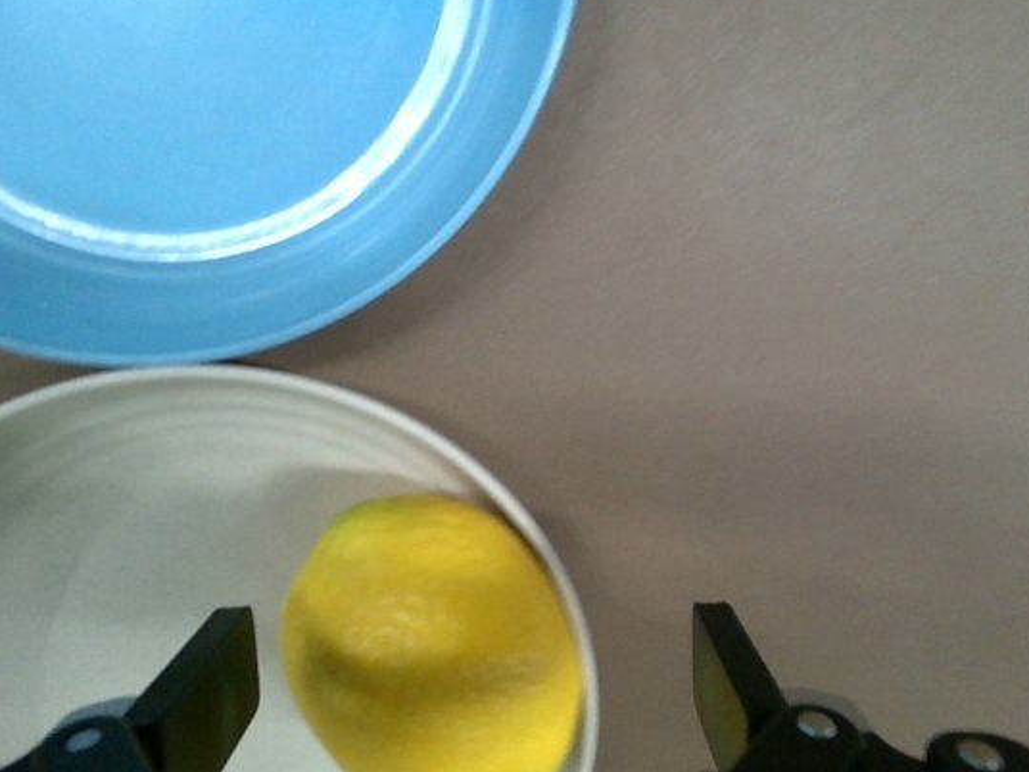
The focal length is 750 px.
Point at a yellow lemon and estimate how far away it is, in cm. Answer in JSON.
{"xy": [432, 659], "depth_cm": 16.9}
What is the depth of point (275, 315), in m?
0.18
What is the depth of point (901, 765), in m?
0.10
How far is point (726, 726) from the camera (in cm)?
12.4
